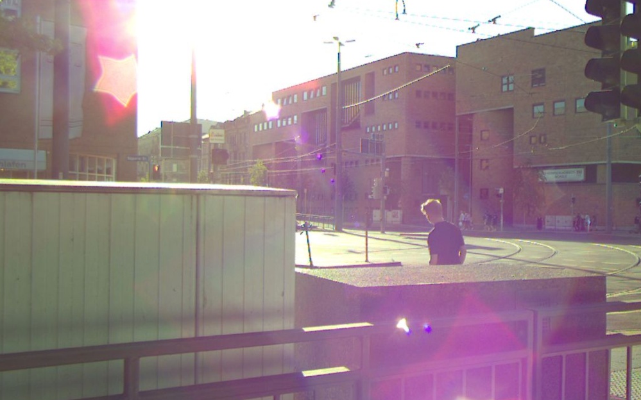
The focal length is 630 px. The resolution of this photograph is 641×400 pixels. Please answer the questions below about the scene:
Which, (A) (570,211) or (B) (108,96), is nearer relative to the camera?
(B) (108,96)

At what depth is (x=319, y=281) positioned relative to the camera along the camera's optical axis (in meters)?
13.0

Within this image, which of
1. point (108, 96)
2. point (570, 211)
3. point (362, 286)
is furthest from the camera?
point (570, 211)

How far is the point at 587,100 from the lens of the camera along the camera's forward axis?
5373 millimetres

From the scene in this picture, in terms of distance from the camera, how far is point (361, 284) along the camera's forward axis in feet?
41.0

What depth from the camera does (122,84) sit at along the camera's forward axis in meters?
27.8

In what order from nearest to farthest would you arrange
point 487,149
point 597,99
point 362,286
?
1. point 597,99
2. point 362,286
3. point 487,149

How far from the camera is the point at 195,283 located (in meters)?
12.6

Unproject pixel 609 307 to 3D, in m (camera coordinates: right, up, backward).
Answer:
(4.58, -1.64, -9.84)

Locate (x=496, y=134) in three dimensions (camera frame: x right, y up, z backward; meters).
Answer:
(20.52, 7.31, -72.69)

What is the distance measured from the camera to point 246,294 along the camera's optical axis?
11.3 metres

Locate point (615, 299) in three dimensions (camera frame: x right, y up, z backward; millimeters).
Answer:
(5112, -1648, -10726)

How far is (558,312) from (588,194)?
191ft

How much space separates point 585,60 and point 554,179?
64406 mm

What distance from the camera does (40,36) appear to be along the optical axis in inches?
533

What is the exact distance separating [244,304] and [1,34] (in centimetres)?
747

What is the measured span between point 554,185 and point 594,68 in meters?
64.7

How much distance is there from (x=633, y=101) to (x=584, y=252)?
17.8 meters

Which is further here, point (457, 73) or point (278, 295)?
point (457, 73)

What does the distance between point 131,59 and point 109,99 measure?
1.93m

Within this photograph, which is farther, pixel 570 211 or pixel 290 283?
pixel 570 211

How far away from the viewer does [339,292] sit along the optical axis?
37.9 ft

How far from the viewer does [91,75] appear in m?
27.2
